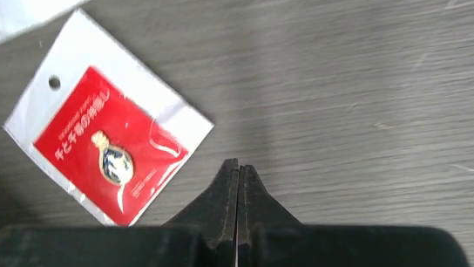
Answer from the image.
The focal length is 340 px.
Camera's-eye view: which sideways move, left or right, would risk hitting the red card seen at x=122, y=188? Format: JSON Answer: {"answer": "left"}
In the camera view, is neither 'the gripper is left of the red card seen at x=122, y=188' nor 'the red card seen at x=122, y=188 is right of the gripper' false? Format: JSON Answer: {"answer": "no"}
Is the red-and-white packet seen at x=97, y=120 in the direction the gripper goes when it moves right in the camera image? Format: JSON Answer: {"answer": "no"}
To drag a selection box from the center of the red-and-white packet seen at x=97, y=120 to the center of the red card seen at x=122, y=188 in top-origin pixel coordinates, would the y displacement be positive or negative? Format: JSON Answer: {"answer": "positive"}
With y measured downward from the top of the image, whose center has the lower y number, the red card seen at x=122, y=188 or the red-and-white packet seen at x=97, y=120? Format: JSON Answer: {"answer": "the red-and-white packet"}
